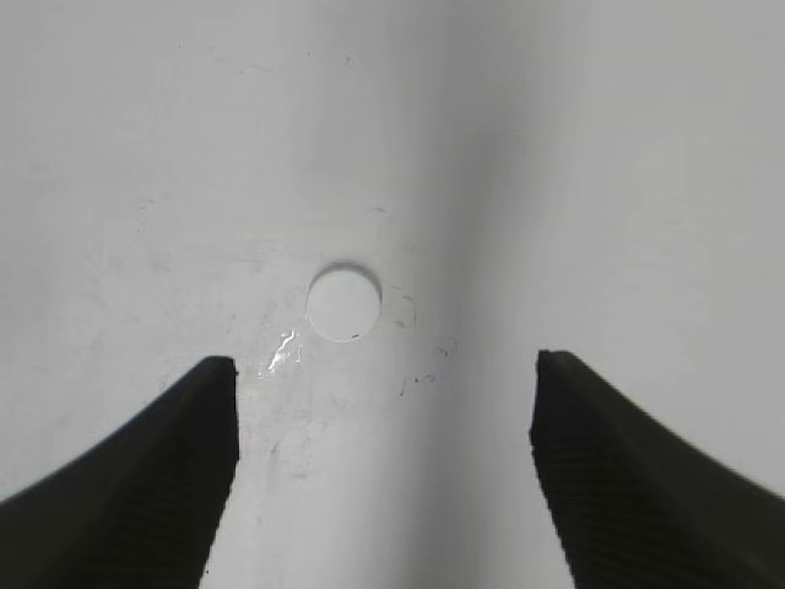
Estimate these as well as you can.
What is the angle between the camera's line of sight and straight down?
11°
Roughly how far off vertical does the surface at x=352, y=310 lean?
89°
